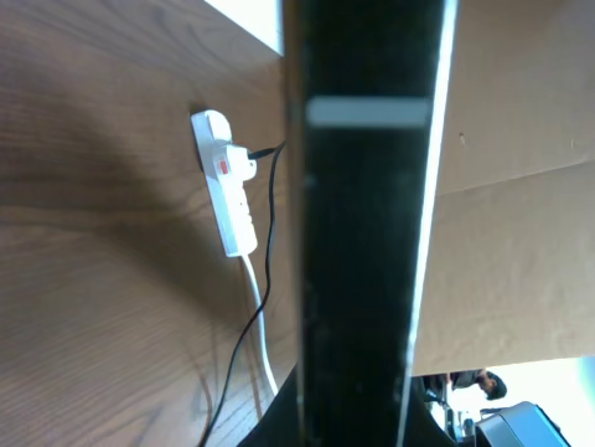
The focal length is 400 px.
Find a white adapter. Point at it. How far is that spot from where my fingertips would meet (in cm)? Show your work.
Where the fingertips would meet: at (343, 366), depth ≈ 9.5 cm
White adapter: at (227, 165), depth ≈ 53.2 cm
Ahead = object depth - fingertip depth = 53.2 - 9.5 = 43.7 cm
Right of the fingertips ≈ -15.8 cm
Down from the fingertips ≈ -11.1 cm
Straight-line distance = sqrt(ahead^2 + right^2 + down^2) = sqrt(43.7^2 + (-15.8)^2 + (-11.1)^2) = 47.8 cm
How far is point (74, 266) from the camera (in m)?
0.344
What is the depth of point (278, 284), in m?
0.701
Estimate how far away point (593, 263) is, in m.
0.839
